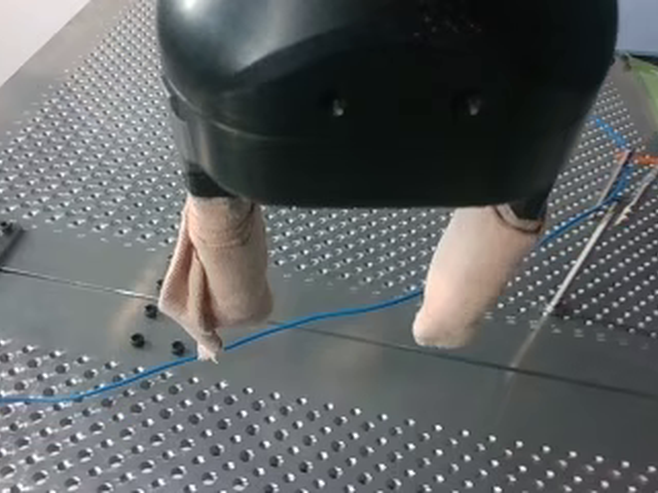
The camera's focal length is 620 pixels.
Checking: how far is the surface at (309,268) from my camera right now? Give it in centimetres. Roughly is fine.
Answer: 55 centimetres
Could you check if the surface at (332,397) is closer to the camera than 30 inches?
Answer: Yes
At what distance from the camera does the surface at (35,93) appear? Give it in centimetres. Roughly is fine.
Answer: 69 centimetres
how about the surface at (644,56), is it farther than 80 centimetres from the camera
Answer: Yes
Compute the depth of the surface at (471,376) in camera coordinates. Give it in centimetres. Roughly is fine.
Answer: 49 centimetres
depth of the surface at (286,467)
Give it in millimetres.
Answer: 409 millimetres
